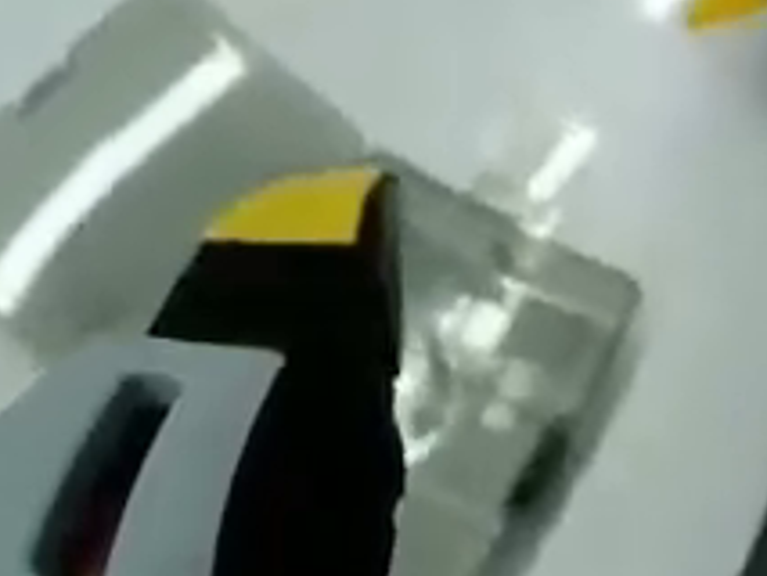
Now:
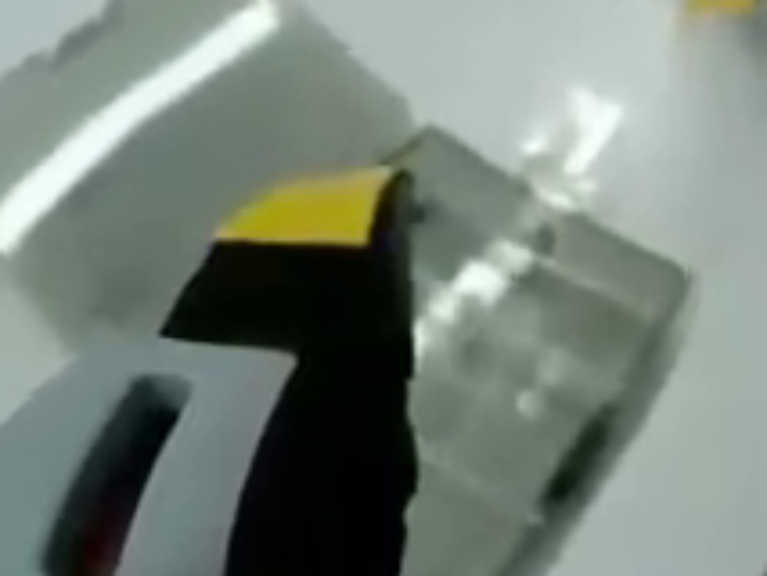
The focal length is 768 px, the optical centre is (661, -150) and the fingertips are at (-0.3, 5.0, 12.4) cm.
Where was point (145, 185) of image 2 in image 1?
[123, 234]
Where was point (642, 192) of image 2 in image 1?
[598, 206]
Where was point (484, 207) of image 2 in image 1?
[443, 227]
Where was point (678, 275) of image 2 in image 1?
[631, 286]
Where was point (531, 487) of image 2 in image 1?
[494, 499]
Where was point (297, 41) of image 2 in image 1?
[260, 89]
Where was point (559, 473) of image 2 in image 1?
[521, 484]
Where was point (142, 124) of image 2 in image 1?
[117, 179]
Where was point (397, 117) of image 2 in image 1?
[356, 148]
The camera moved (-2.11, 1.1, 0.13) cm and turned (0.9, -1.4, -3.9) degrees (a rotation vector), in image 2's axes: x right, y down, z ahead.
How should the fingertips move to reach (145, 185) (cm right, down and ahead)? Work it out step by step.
Match in image 1: (123, 234)
Lens distortion: too large to triangulate
Depth by eye ≈ 20.4 cm
Right of the camera ≈ -18.0 cm
Down from the camera ≈ 11.7 cm
Offset = (right, down, depth) − fingertips = (-18.0, 11.7, 20.4) − (-0.3, 5.0, 12.4) = (-17.7, 6.7, 8.0) cm
Between the fingers? no
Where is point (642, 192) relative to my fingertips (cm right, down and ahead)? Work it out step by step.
Match in image 1: (598, 206)
Lens distortion: too large to triangulate
Depth by eye ≈ 31.4 cm
Right of the camera ≈ -0.8 cm
Down from the camera ≈ 15.0 cm
Offset = (right, down, depth) − fingertips = (-0.8, 15.0, 31.4) − (-0.3, 5.0, 12.4) = (-0.5, 10.0, 19.0) cm
Between the fingers? no
